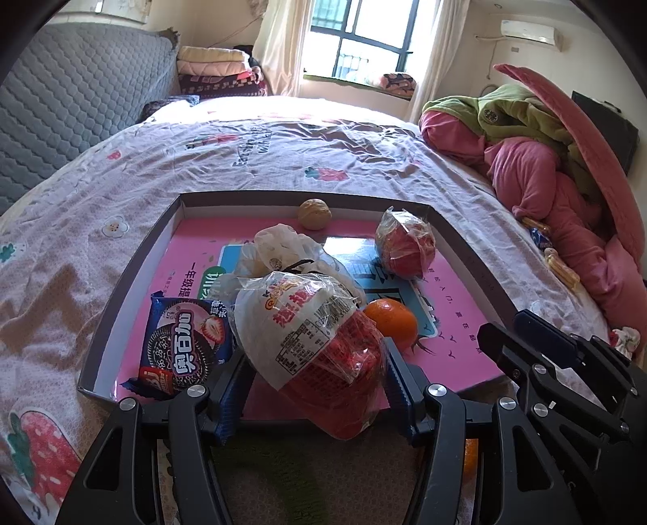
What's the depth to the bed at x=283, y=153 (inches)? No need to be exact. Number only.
16
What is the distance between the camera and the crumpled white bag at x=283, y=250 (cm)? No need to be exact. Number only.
15
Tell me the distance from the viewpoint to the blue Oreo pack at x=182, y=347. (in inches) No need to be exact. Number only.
4
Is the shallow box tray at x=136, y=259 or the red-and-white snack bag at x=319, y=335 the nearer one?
red-and-white snack bag
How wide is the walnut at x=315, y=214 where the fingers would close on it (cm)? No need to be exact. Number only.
3
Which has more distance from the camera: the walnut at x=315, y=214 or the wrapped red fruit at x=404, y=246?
walnut
